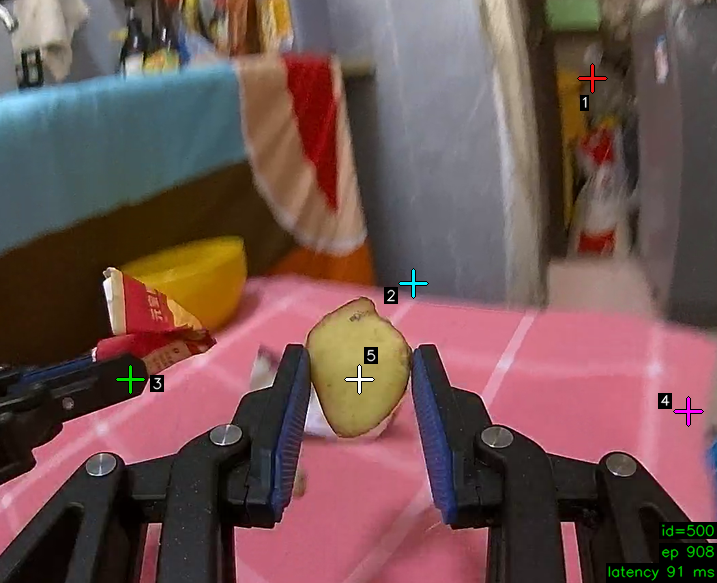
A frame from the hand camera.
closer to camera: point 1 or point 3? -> point 3
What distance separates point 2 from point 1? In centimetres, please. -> 114.5
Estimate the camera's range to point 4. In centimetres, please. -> 18.3
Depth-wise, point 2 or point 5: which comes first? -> point 5
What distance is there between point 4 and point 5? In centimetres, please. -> 21.2
